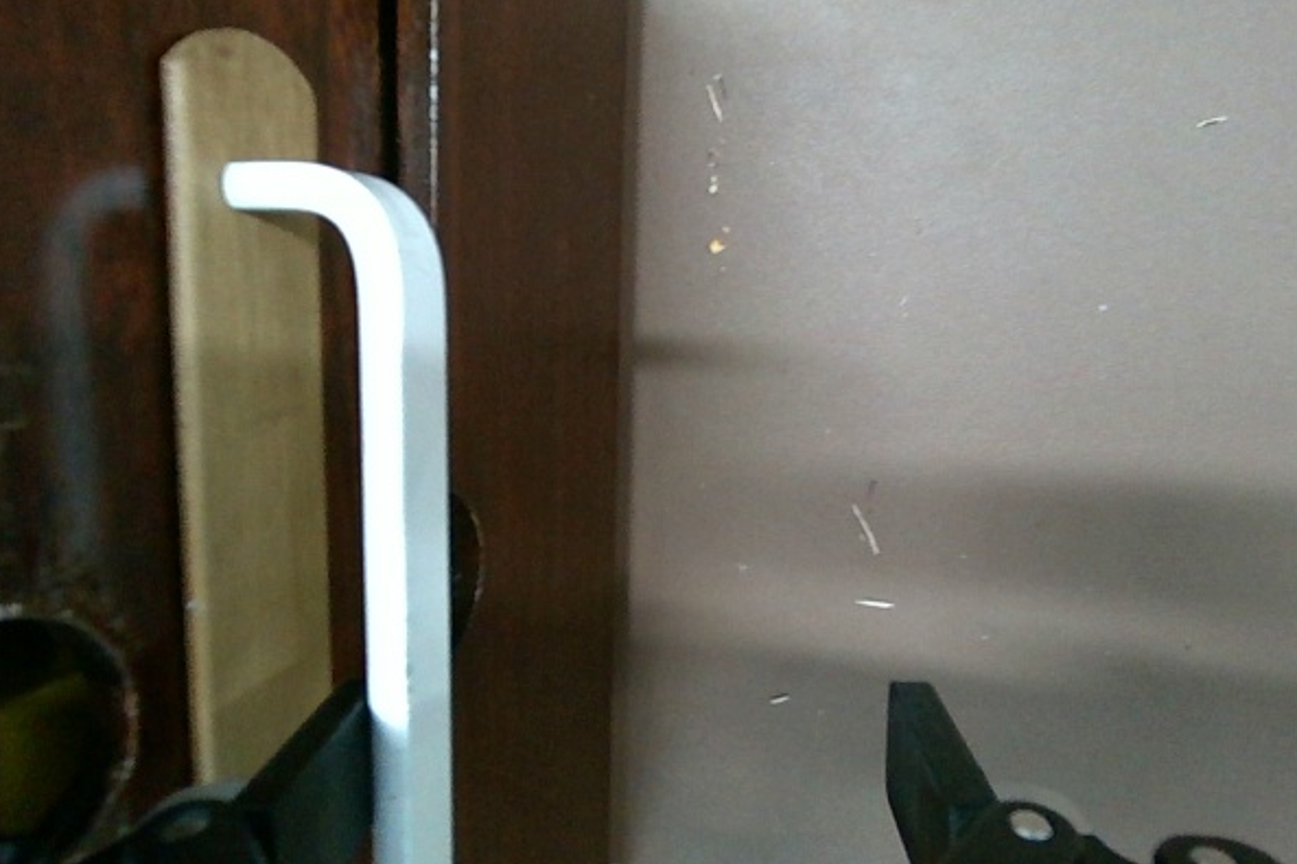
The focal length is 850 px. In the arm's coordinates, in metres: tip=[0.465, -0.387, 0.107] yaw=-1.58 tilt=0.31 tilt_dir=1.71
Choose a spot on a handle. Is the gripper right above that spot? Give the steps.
Handle: at (405, 504)
Going straight down, the gripper lands at: (769, 528)
Gap right in the image ≈ -0.020 m
Gap up in the image ≈ 0.049 m
Image right, in the arm's axes = (cos(yaw), sin(yaw)) = (cos(-1.58), sin(-1.58)) = (-0.009, -1.000)
Image up, in the arm's axes = (-sin(yaw), cos(yaw)) = (1.000, -0.009)
Move = gap right · image right + gap up · image up = -0.020 · (-0.009, -1.000) + 0.049 · (1.000, -0.009) = (0.049, 0.020) m
Goal = tip + move = (0.465, -0.387) + (0.049, 0.020) = (0.514, -0.367) m
Length of the move = √(0.049² + 0.020²) = 0.053 m
Lined up (within 0.02 m)? 0.053 ≥ 0.02, so no
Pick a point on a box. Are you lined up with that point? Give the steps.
Box: at (73, 176)
Going straight down, the gripper lands at: (769, 528)
Gap right in the image ≈ -0.052 m
Gap up in the image ≈ 0.098 m
Image right, in the arm's axes = (cos(yaw), sin(yaw)) = (cos(-1.58), sin(-1.58)) = (-0.009, -1.000)
Image up, in the arm's axes = (-sin(yaw), cos(yaw)) = (1.000, -0.009)
Move = gap right · image right + gap up · image up = -0.052 · (-0.009, -1.000) + 0.098 · (1.000, -0.009) = (0.098, 0.051) m
Goal = tip + move = (0.465, -0.387) + (0.098, 0.051) = (0.563, -0.336) m
Length of the move = √(0.098² + 0.051²) = 0.110 m
Lined up (within 0.02 m)? 0.110 ≥ 0.02, so no
